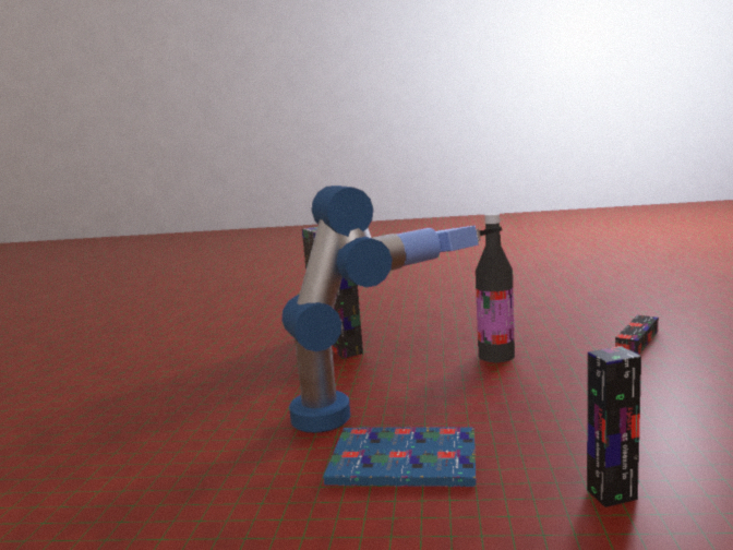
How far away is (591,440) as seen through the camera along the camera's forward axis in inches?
28.50

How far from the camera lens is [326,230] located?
94.1 cm

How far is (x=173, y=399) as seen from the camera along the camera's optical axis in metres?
1.16

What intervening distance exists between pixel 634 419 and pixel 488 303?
50.4 centimetres

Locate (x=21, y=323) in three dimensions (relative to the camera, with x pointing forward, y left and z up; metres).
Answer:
(1.827, 1.044, -0.147)

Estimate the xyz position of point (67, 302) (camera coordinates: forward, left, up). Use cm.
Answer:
(205.6, 102.2, -9.5)

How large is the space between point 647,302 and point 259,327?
102.5 centimetres

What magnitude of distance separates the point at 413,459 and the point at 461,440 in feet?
0.29

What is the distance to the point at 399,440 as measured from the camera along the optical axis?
2.936 ft

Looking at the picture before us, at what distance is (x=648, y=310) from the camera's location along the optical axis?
57.37 inches

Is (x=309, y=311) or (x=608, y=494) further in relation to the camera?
(x=309, y=311)

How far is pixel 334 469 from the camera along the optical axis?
830 millimetres

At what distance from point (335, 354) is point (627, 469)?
73.7 cm

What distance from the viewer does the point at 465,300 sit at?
5.518 ft

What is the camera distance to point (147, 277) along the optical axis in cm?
238.4

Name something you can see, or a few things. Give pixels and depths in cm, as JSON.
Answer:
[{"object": "book", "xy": [404, 457], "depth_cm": 84.4}, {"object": "bottle", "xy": [494, 299], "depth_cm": 117.4}, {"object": "box", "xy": [638, 333], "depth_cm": 120.2}]

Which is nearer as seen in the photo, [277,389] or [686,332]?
[277,389]
